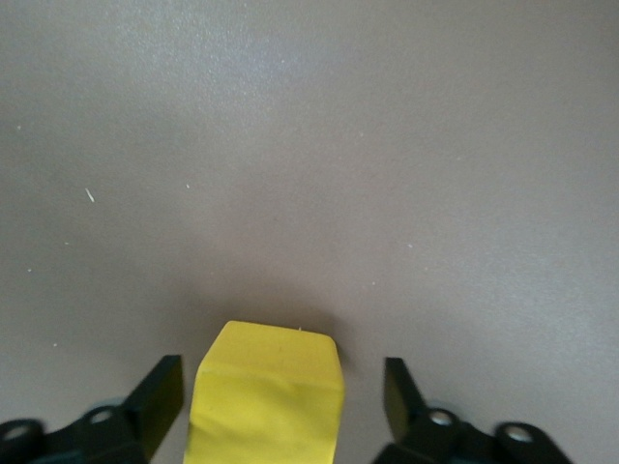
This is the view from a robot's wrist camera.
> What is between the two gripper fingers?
A yellow block-like object is between the two gripper fingers.
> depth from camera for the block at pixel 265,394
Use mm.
around 118mm
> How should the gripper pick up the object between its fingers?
Close both fingers evenly and gently on its sides.
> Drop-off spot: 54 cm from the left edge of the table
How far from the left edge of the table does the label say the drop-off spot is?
The label says the drop-off spot is 54 cm from the left edge of the table.
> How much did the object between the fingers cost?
I can't tell its price from the photo.
